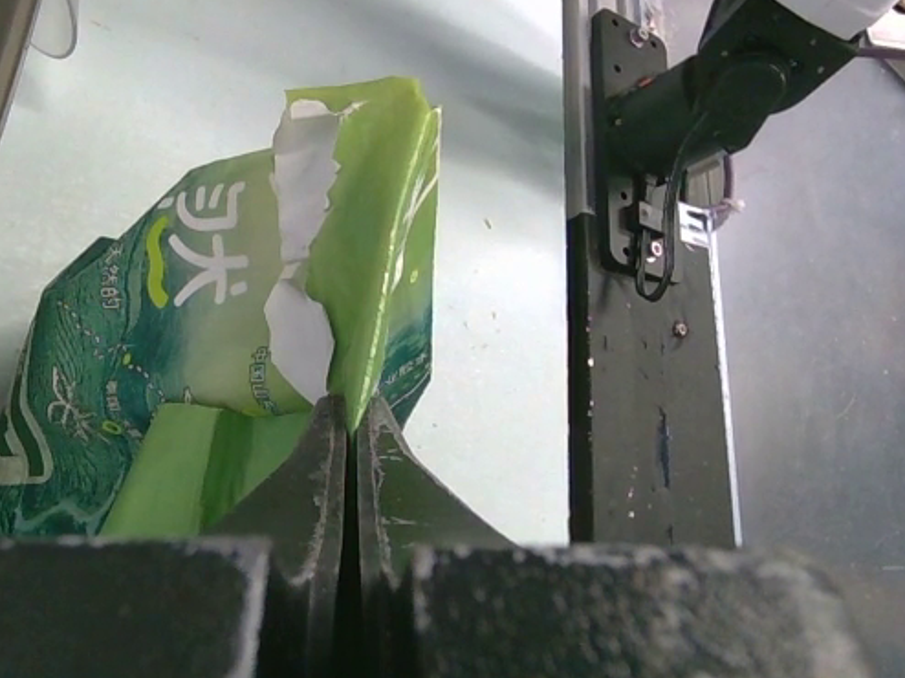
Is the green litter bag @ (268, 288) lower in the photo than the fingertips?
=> No.
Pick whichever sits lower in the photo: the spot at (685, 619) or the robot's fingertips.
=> In the photo, the spot at (685, 619) appears lower than the robot's fingertips.
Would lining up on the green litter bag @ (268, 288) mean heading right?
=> no
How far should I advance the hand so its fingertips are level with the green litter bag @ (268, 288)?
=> Counting only the direction the gripper points, the green litter bag @ (268, 288) is ahead of the jaw tips by 2.3 centimeters.
